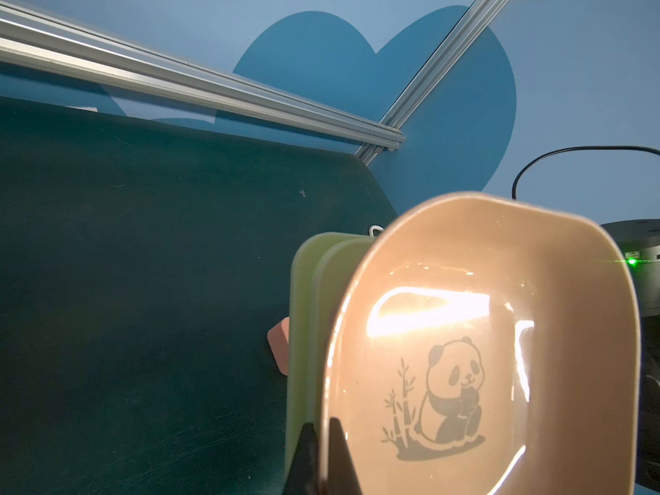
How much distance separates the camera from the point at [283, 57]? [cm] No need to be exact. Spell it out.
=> forty centimetres
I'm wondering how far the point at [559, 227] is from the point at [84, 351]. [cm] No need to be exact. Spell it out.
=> twenty-nine centimetres
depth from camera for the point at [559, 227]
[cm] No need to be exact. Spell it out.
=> thirteen centimetres
